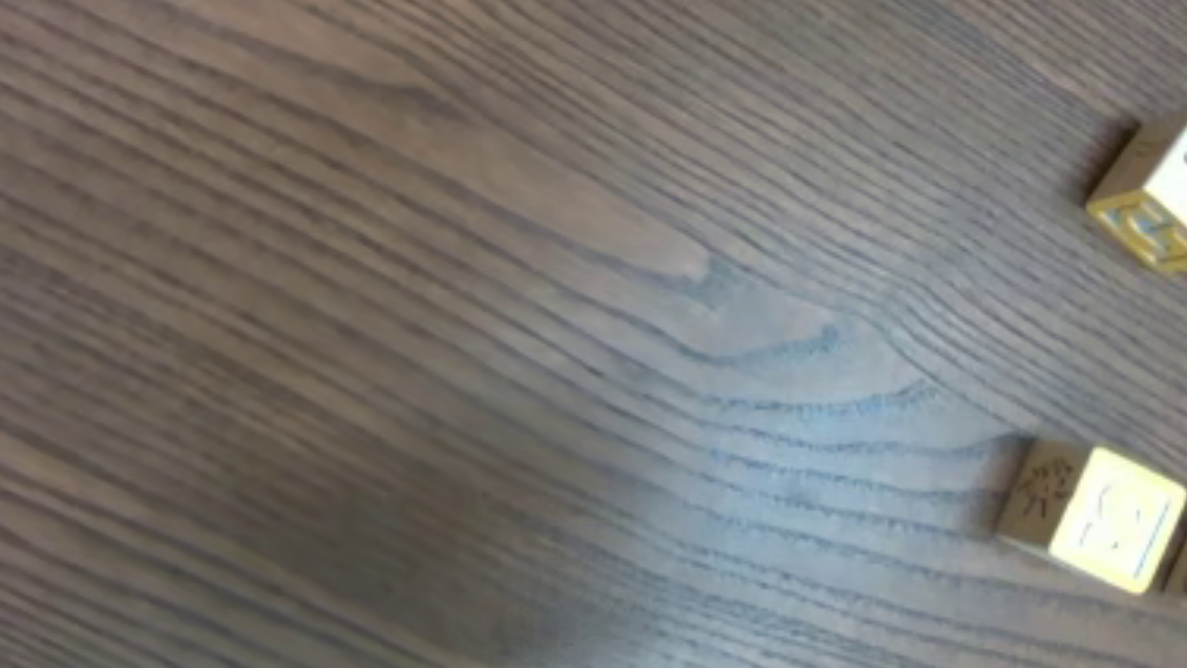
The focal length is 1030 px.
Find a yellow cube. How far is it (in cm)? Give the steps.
Position in the image: (1094, 512)
Edge pixels: (1019, 480), (1168, 540)
Size in the image = √((1168 − 1019)² + (540 − 480)²) = 161 px
True size ≈ 4.0 cm
Distance = focal length × true size / size in the image = 1030 × 4.0 / 161 = 25.6 cm
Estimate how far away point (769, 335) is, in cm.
27.4
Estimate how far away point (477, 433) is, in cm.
26.3
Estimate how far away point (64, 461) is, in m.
0.246
